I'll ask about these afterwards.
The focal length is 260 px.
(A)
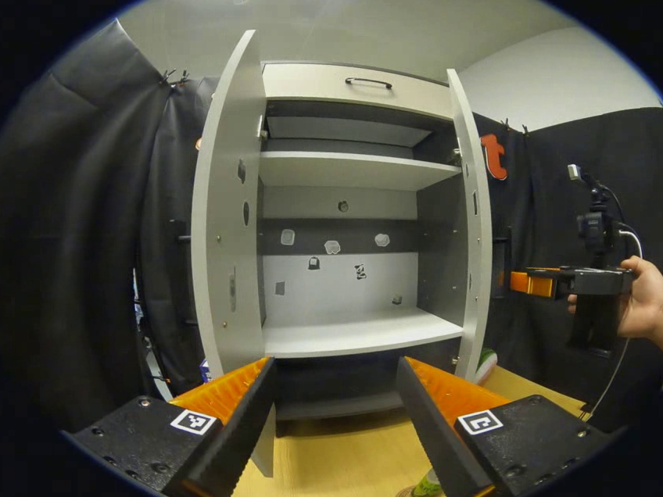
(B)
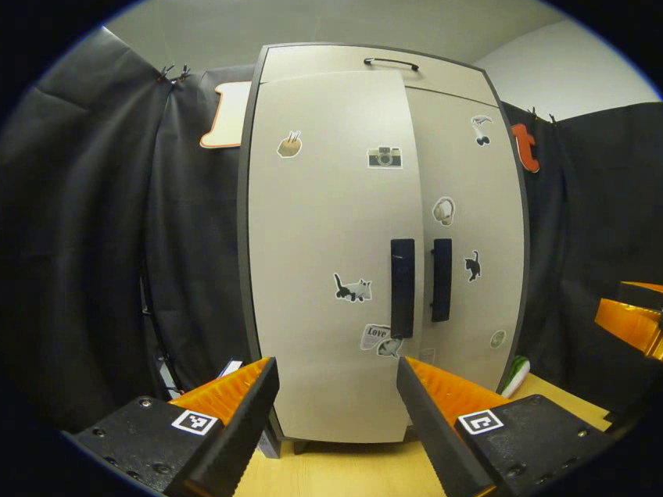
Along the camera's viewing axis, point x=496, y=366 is three hundred eighty-four millimetres out.
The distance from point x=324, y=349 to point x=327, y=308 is seventy-nine millimetres.
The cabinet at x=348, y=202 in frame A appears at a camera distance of seven hundred forty-three millimetres.
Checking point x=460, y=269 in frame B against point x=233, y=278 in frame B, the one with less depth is point x=460, y=269 in frame B.
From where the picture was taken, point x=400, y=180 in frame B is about three hundred fifty-two millimetres away.
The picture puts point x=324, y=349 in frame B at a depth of three hundred sixty-five millimetres.
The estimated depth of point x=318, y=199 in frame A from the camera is seven hundred thirty millimetres.
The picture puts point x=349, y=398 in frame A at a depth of five hundred eleven millimetres.
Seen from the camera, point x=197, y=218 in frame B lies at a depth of six hundred seventy-one millimetres.
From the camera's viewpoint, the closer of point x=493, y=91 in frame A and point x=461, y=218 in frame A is point x=461, y=218 in frame A.
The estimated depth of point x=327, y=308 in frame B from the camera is three hundred sixty-three millimetres.
